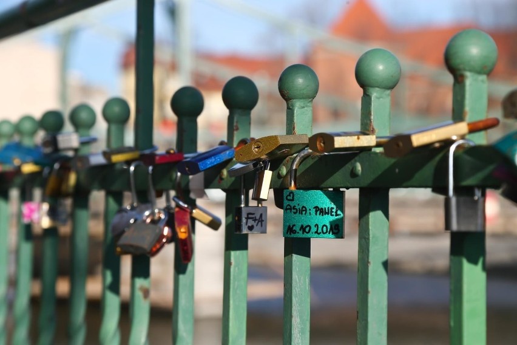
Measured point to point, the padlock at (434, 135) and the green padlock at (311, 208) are 142 millimetres apart.
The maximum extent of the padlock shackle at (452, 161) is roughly 41 millimetres.
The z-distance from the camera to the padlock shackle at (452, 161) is 758 millimetres.
